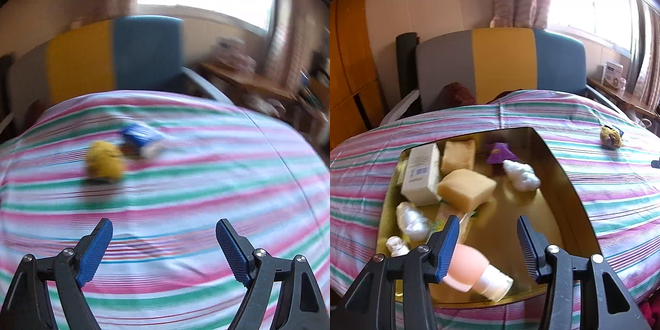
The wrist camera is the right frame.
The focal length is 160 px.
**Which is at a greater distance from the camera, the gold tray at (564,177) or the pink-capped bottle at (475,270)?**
the gold tray

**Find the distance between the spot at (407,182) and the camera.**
21.2 centimetres

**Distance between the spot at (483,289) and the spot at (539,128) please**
38.0 centimetres

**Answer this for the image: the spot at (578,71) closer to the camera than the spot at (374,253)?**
no

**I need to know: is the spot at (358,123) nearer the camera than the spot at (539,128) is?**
no

